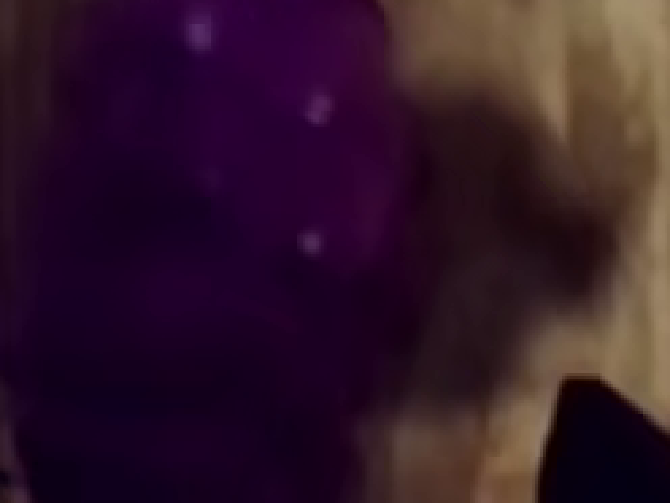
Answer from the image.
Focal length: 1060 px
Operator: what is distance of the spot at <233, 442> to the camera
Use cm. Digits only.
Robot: 12.5
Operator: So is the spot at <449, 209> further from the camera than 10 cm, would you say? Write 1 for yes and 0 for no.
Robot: 1
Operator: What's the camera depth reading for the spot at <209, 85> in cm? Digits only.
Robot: 11.1
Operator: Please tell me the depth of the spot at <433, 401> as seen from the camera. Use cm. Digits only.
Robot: 18.3
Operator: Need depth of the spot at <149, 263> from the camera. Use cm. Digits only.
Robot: 11.6
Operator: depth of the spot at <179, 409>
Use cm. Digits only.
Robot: 12.2
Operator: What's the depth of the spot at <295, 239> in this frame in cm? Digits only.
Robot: 11.8
